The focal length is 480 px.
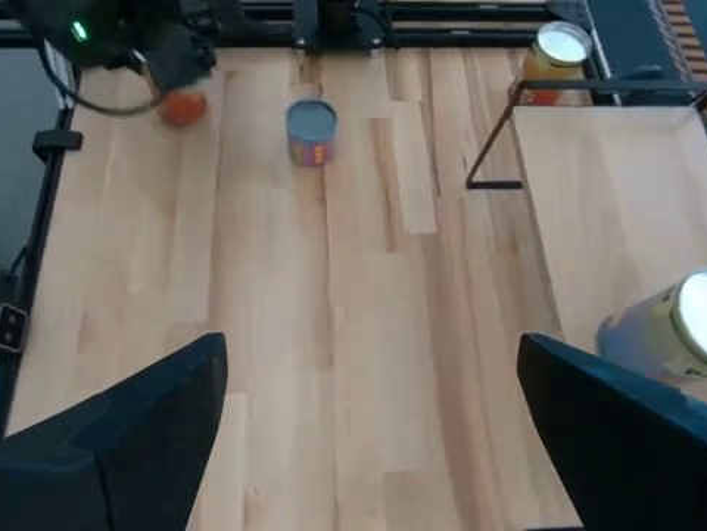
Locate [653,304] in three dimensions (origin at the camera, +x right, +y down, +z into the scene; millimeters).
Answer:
(207, 27, 336)

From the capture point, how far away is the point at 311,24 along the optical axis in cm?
69.0

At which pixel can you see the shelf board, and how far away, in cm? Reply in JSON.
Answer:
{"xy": [619, 192], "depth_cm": 45.7}

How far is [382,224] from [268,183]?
15.2cm

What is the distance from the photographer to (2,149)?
1.56m

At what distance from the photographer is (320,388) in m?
0.51

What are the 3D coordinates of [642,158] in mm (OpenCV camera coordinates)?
(282, -104, 476)

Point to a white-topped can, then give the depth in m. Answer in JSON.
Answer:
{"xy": [693, 332], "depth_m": 0.301}

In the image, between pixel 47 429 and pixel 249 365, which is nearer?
pixel 47 429

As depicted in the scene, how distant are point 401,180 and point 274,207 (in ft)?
0.54

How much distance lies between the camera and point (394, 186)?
0.61 metres

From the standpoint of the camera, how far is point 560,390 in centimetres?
9.3

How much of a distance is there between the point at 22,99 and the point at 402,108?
63.67 inches

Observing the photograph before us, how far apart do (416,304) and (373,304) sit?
0.162 feet

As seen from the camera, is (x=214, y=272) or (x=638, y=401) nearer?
(x=638, y=401)

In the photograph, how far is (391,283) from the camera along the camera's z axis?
56.1cm

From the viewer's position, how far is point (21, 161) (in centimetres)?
154.9

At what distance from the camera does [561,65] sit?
1.955 ft

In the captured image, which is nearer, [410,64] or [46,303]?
[46,303]
